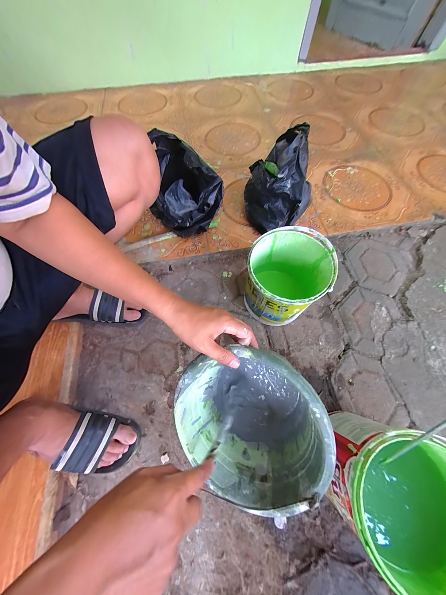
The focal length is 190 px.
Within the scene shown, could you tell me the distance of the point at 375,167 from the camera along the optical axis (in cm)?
75.3

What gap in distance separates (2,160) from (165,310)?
219 millimetres

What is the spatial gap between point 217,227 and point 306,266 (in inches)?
12.79

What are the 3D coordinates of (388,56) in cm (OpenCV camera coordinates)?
(84.4, -122.4, 96.1)

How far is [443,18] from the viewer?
102.8 cm

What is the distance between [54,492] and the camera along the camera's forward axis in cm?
37.7

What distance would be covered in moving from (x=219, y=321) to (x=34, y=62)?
1.993m

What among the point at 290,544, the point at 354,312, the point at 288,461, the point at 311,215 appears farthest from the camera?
the point at 311,215

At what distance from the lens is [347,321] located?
53.5 cm

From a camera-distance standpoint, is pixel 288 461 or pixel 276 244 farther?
pixel 276 244

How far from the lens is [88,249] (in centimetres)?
25.3

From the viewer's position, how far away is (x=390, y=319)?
21.31 inches

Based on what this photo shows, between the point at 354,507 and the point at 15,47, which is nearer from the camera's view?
the point at 354,507

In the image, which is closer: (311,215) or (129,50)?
(311,215)

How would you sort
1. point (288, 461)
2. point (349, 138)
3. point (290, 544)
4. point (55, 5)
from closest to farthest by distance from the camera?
point (288, 461), point (290, 544), point (349, 138), point (55, 5)

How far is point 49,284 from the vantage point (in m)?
0.353

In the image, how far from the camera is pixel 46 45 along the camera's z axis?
1.076 metres

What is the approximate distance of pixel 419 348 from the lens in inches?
19.74

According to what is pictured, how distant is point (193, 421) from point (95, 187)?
435 mm

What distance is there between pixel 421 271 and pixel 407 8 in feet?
5.287

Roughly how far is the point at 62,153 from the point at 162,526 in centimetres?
47.6

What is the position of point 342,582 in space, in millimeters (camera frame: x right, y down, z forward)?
(217, 516, 342)

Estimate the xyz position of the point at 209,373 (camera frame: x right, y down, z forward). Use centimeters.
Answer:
(-2.8, 15.4, 38.2)
